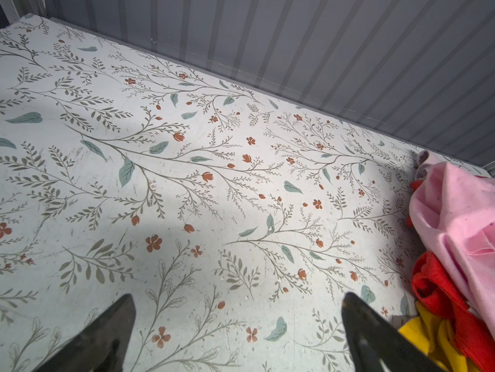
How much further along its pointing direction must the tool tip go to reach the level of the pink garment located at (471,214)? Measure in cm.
16.3 cm.
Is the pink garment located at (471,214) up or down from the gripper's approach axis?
Down.
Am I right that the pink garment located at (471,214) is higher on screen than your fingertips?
Yes.
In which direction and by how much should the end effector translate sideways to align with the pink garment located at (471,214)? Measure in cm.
Right 31.0 cm.
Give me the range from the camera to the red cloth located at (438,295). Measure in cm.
25.5 cm.
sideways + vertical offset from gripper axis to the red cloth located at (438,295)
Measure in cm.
Right 24.9 cm; down 13.8 cm.
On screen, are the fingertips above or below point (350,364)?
Above.
